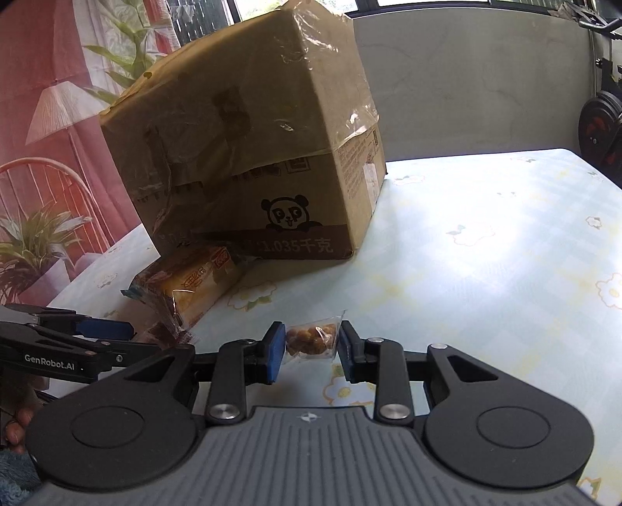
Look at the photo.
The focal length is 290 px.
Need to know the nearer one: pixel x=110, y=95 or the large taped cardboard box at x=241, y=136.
large taped cardboard box at x=241, y=136
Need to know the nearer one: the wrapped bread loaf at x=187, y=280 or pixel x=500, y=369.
pixel x=500, y=369
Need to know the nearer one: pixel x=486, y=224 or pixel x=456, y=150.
pixel x=486, y=224
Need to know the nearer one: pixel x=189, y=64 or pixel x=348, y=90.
pixel x=189, y=64
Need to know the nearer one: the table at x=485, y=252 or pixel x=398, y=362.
pixel x=398, y=362
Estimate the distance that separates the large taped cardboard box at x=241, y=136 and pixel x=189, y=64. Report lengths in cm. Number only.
8.0
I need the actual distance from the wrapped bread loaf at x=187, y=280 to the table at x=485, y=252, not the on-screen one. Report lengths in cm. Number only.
24.7
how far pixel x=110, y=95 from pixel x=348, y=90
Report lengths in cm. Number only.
67.1
